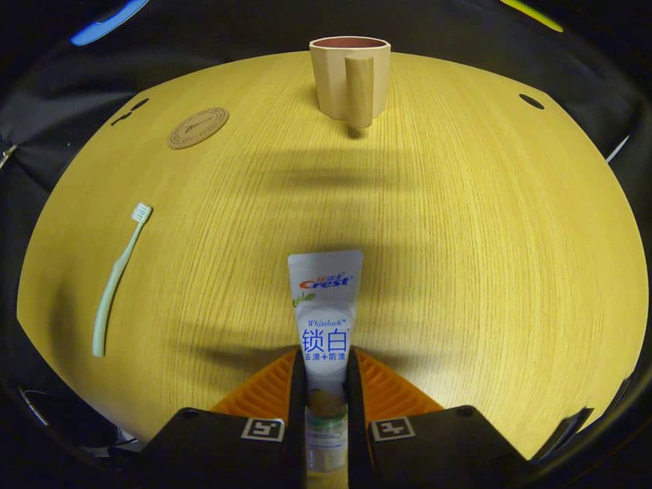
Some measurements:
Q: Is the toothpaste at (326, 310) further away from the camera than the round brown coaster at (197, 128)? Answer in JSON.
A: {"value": false}
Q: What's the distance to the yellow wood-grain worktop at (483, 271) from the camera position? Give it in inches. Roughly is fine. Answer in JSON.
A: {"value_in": 6}
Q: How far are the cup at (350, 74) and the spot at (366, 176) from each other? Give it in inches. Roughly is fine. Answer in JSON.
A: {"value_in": 4}
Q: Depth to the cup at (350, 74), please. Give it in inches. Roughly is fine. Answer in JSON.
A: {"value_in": 6}
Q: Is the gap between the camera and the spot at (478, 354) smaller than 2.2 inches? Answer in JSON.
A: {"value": false}
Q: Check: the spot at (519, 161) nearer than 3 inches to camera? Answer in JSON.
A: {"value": false}
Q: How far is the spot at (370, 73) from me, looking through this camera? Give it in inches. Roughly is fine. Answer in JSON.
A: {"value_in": 6}
